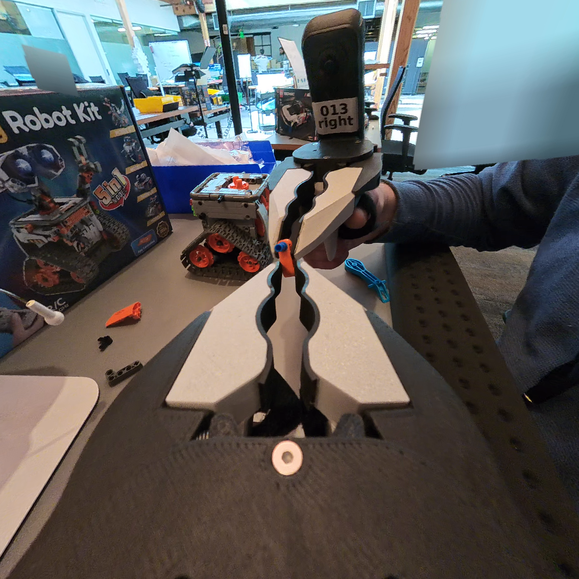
> Give me the direct distance from the kit box at <69, 194> to the blue pin at <280, 247>. Answer in mm. Number only.
326
> Depth estimate for pixel <507, 329>, please. Answer in mm. Number only.
271
> Check whether the distance from the camera to pixel <475, 288> is below 600 mm.
no
> What is the distance between the camera and the black perforated mat at <438, 313> (mm)? Number only.
280
> Who is nearer to the camera, the kit box at <69, 194> or the blue pin at <280, 247>?
blue pin
